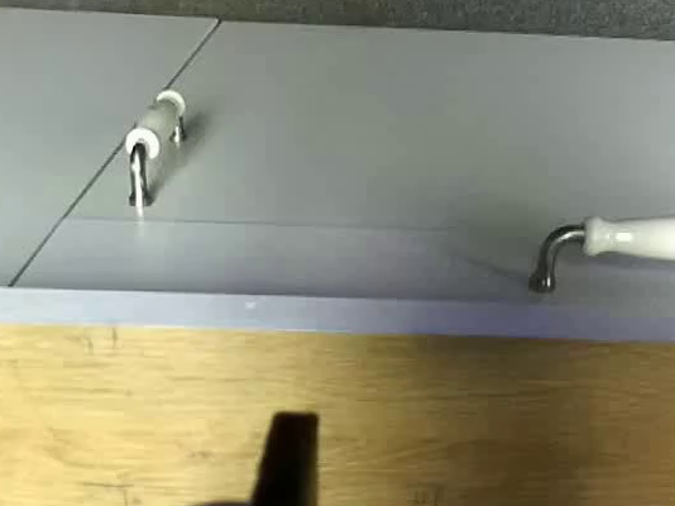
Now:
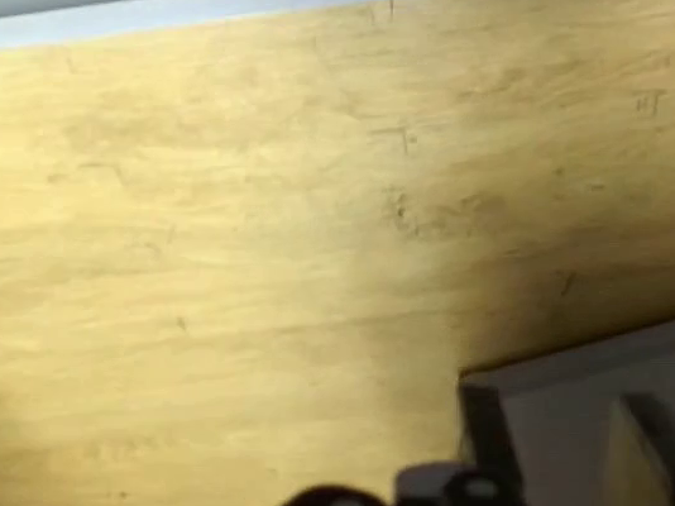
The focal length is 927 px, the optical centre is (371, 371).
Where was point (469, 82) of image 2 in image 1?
[207, 441]
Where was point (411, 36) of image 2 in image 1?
[137, 376]
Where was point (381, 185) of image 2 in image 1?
out of view
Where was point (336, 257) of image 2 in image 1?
out of view
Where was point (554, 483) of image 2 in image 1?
out of view
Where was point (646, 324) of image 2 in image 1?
out of view
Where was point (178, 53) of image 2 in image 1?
out of view
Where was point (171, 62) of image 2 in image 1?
out of view
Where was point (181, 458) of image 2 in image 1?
out of view
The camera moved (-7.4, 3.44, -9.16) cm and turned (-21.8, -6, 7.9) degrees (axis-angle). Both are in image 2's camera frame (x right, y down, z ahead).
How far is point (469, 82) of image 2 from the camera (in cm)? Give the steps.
Same point in image 1: (207, 441)
Lens distortion: small
Without the rotation = (207, 441) rotated by (21.8, 6, -7.9) degrees = (288, 98)
Shift in x = 288 - 469 = -181 px
Pixels from centre = 288 - 371 = -83 px
Depth = (focal length * move right - pixels from centre * move ahead) / shift = (927 * (-7.4) - (-83) * (-9.16)) / (-181) = (-6859.8 - 760.28) / (-181) = -7620.08 / (-181) = 42.1 cm
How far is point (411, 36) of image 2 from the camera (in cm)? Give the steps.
Same point in image 1: (137, 376)
Lens distortion: small
Without the rotation = (137, 376) rotated by (21.8, 6, -7.9) degrees = (204, 39)
Shift in x = 204 - 411 = -207 px
Pixels from centre = 204 - 371 = -167 px
Depth = (focal length * move right - pixels from centre * move ahead) / shift = (927 * (-7.4) - (-167) * (-9.16)) / (-207) = (-6859.8 - 1529.72) / (-207) = -8389.52 / (-207) = 40.5 cm
